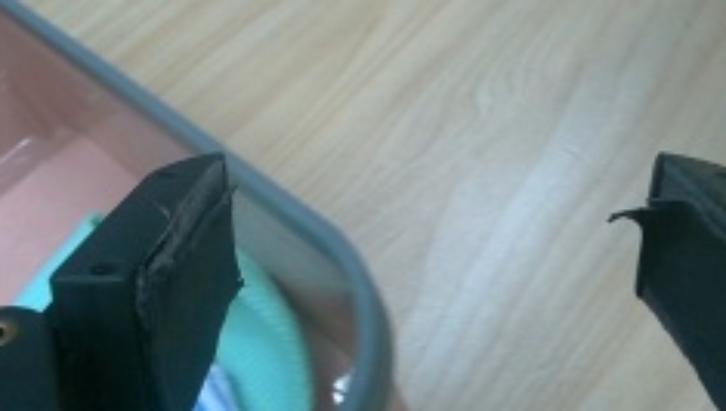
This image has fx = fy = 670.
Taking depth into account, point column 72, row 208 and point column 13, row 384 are 0.249 m apart.
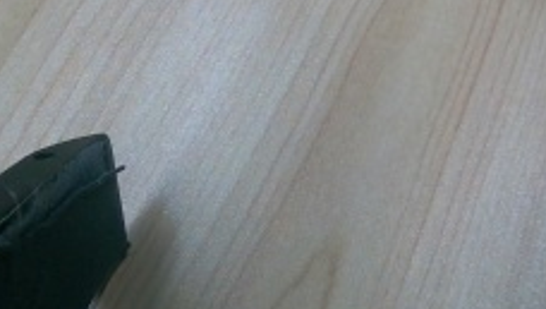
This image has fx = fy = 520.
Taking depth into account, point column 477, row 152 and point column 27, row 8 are 0.105 m apart.
